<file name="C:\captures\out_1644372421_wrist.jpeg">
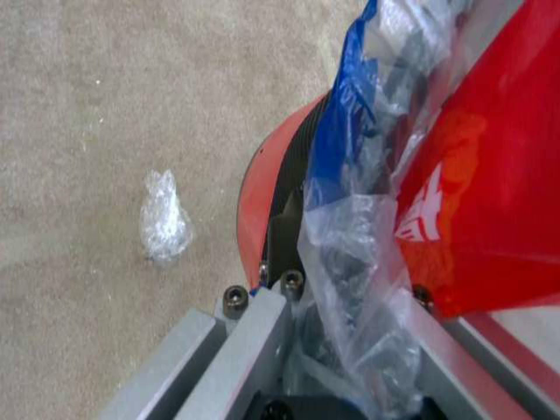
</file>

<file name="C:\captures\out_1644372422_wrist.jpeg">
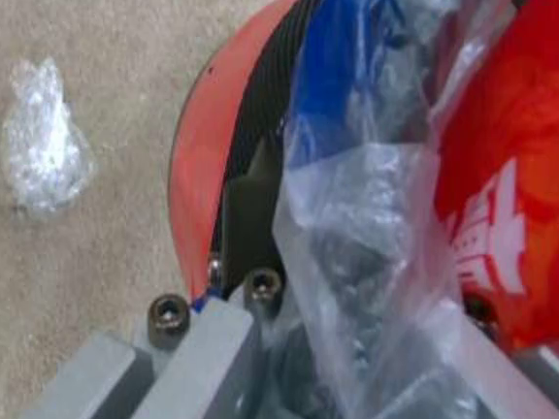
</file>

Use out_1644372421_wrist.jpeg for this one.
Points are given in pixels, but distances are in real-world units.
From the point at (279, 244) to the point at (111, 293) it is 40.6cm.
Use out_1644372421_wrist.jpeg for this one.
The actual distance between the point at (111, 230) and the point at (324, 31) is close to 68.1cm.
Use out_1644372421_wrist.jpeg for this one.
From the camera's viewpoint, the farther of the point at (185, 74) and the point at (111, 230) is the point at (185, 74).
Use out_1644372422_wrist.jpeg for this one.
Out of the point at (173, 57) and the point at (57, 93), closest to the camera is the point at (57, 93).
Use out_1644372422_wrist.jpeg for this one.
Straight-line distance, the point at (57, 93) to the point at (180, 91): 15.9cm.
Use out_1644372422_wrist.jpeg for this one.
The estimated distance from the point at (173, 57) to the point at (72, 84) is 12.4cm.
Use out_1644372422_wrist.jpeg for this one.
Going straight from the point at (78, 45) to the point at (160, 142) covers 12.0cm.
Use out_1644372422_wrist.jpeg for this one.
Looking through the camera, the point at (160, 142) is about 52.0cm away.
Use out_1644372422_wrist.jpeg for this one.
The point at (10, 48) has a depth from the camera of 45.7cm.
